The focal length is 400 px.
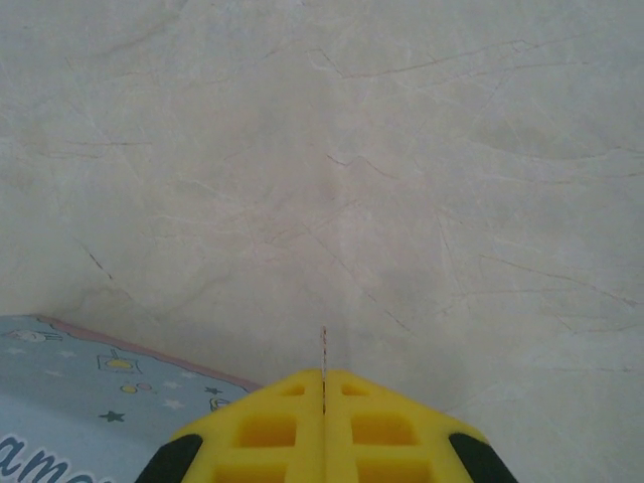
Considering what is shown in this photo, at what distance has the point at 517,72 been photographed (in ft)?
0.524

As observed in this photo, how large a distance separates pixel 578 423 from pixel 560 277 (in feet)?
0.171

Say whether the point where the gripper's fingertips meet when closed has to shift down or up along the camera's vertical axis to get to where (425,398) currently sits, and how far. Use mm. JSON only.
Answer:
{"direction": "down", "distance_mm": 25}

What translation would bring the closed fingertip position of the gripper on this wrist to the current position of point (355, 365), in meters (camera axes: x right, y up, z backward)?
(0.014, -0.014, -0.064)

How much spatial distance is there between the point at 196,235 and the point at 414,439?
0.450ft

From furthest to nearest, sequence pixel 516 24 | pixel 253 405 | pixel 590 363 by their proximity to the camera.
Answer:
pixel 516 24 > pixel 590 363 > pixel 253 405

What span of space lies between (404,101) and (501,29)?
0.049m

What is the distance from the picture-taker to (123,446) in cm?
9.5

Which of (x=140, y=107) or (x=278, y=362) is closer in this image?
(x=278, y=362)

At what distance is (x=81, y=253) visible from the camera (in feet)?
0.618

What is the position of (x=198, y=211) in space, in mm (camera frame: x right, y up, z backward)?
(-54, 14, -179)

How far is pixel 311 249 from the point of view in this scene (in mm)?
167

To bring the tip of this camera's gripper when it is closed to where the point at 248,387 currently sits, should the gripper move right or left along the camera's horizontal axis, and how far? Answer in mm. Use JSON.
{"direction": "left", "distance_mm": 29}

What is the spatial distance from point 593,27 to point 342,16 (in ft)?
0.336

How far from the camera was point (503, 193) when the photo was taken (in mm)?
155

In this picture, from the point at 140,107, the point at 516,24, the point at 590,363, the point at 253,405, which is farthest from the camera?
the point at 140,107

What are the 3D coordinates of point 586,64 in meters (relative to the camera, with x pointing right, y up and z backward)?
(0.106, 0.071, -0.155)

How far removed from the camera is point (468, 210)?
15.6 cm

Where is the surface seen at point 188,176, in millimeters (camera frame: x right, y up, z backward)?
(-59, 31, -182)

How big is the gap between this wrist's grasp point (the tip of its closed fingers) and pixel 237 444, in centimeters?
2.9

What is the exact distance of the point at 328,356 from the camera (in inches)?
6.27

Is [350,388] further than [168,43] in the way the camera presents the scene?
No

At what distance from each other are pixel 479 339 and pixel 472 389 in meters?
0.019

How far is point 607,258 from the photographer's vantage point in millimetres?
145

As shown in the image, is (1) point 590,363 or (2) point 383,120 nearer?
(1) point 590,363

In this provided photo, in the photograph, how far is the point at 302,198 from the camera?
0.170 meters

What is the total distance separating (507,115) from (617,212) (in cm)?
5.5
